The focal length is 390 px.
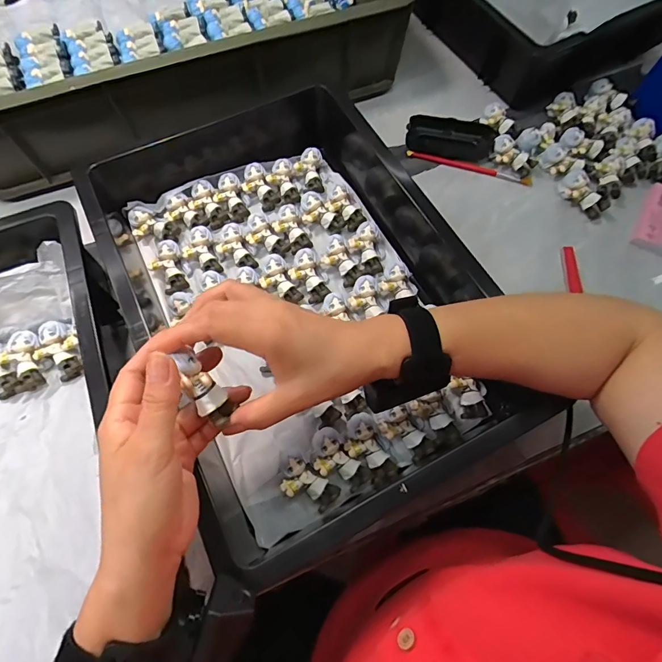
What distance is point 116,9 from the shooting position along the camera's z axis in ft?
1.85

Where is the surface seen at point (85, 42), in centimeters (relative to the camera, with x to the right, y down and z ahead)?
(-32.4, -38.1, 51.9)

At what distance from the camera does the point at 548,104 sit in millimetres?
505

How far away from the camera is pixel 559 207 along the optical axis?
18.07 inches

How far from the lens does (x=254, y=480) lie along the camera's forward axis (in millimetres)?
364

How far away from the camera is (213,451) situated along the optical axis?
0.36 metres

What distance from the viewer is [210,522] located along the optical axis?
0.28 metres

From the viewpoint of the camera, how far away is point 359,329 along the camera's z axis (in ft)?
0.89

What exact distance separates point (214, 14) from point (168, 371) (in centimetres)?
56.3

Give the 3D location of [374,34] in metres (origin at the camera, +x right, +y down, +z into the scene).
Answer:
(0.053, -0.363, 0.481)

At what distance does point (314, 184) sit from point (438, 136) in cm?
17.8

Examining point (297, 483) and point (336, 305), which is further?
point (336, 305)

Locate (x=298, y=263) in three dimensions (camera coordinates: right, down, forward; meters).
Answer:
(-0.035, -0.074, 0.434)

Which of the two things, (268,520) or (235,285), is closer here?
(235,285)

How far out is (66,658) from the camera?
0.20 m

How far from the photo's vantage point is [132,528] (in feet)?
0.64

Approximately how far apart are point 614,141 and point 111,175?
58.3cm

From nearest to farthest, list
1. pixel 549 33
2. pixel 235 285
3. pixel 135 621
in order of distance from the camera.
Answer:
pixel 135 621, pixel 235 285, pixel 549 33

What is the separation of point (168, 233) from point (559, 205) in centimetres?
45.6

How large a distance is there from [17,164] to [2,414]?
28.4 centimetres

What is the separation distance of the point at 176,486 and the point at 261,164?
388mm

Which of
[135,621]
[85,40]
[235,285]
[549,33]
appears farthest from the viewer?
[85,40]

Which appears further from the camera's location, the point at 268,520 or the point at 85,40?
the point at 85,40
